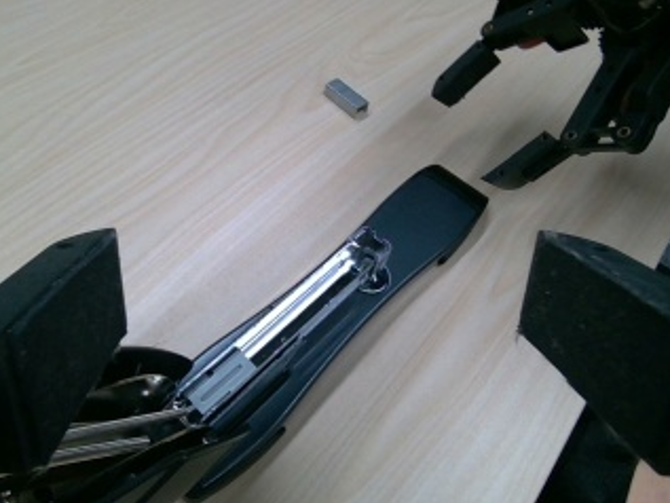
From the lens, the spot at 641,212 is about 324 mm away.
Measured from the camera, the spot at 622,400 is 79 mm away.
The 3D distance between the spot at 22,290 and the spot at 622,400 comes to 98 mm.
